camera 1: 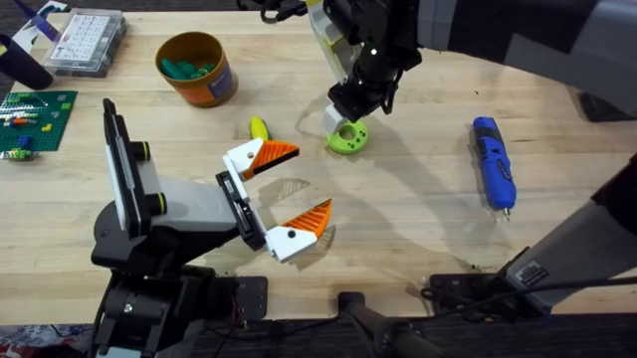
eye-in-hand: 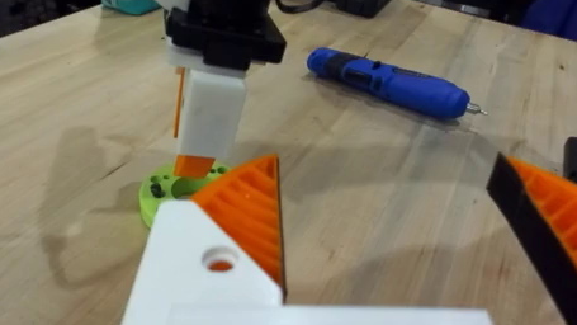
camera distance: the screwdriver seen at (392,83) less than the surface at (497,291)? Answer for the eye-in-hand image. No.
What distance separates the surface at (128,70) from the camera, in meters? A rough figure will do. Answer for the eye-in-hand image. Looking through the camera, the surface at (128,70) is about 0.58 m away.
